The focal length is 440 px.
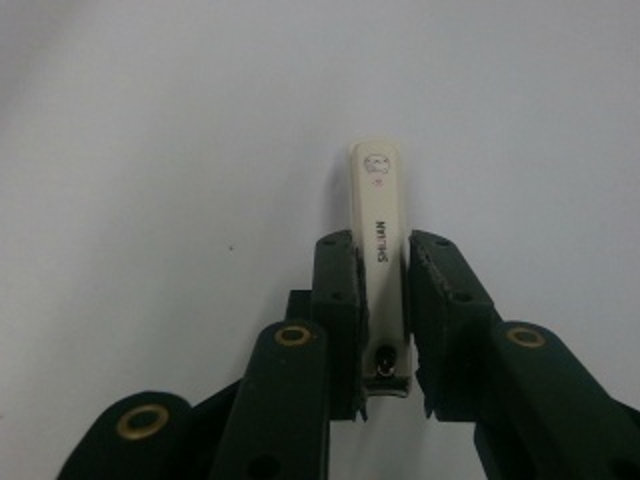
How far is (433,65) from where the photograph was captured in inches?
6.08

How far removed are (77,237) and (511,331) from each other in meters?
0.13

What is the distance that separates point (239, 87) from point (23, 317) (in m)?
0.10

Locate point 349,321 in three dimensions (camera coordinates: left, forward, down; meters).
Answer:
(-0.005, 0.078, 0.015)

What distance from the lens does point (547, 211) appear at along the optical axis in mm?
133

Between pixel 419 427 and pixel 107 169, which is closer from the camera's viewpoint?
pixel 419 427

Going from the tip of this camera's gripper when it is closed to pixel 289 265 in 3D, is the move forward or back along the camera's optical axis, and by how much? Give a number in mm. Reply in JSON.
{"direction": "forward", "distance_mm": 19}

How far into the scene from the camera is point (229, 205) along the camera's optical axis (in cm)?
13.9

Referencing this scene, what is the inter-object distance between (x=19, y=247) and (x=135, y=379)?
5.7cm

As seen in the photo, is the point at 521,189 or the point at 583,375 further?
the point at 521,189

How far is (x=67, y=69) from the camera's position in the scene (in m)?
0.16

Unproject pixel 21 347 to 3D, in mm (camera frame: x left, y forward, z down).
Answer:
(84, 127, 30)

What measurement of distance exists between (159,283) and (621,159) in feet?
0.50

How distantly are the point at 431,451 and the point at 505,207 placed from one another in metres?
0.08

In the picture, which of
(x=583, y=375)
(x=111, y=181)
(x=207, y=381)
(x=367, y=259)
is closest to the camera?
(x=583, y=375)

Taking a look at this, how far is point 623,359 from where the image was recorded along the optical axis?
0.384 feet

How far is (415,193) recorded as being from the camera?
0.14m

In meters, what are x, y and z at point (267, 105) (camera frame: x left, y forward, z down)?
(0.018, 0.151, -0.047)

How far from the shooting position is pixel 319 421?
0.06 meters

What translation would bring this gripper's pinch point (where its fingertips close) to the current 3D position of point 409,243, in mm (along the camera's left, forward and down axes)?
(-6, -8, -7)

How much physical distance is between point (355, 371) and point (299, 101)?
4.03 inches

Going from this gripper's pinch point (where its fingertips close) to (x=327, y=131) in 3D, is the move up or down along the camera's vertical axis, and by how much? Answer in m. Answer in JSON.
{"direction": "up", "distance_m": 0.044}

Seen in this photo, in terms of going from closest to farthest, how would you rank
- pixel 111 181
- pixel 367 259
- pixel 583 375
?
1. pixel 583 375
2. pixel 367 259
3. pixel 111 181

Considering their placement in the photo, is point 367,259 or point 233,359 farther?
point 233,359

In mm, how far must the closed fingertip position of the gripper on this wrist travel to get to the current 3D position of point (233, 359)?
49

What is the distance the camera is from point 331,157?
143 millimetres

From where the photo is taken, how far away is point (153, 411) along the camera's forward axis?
6.2 centimetres
